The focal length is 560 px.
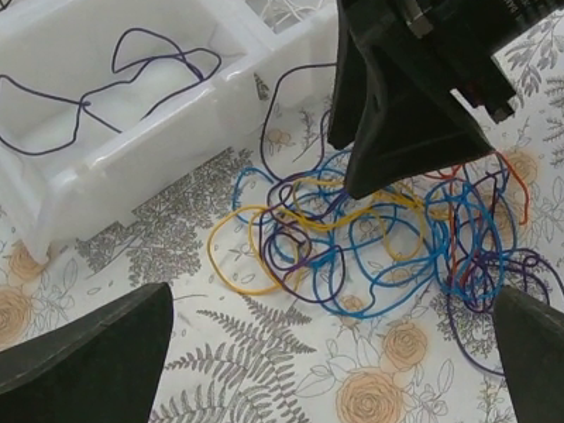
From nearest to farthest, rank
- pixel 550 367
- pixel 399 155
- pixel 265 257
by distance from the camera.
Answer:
pixel 550 367 < pixel 399 155 < pixel 265 257

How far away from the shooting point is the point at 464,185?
0.364 metres

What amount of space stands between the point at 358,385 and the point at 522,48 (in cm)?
28.0

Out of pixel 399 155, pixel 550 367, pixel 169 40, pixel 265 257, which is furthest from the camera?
pixel 169 40

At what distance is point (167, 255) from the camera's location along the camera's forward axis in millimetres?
370

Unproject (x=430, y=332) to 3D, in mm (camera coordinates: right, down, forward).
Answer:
(92, 74, 332)

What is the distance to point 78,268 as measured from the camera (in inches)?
14.66

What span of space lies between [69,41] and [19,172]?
0.091m

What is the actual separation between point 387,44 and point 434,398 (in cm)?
21.0

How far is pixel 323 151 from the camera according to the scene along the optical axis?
1.280ft

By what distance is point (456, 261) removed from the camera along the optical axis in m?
0.346

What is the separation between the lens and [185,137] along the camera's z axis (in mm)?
344

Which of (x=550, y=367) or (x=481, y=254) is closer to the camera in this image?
(x=550, y=367)

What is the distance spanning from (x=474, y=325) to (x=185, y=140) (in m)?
0.211

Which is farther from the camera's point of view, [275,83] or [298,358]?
[275,83]

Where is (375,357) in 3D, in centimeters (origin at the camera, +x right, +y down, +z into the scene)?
(5.7, 8.9, 33.0)

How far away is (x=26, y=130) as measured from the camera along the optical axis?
40.7 centimetres

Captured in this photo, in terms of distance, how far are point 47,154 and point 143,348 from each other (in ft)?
1.018

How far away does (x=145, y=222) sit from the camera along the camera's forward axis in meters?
0.381

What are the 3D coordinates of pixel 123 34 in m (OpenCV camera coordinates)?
(-0.103, -0.116, 0.378)

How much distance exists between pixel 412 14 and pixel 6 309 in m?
0.307

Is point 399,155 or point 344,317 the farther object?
point 344,317

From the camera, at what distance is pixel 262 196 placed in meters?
0.380
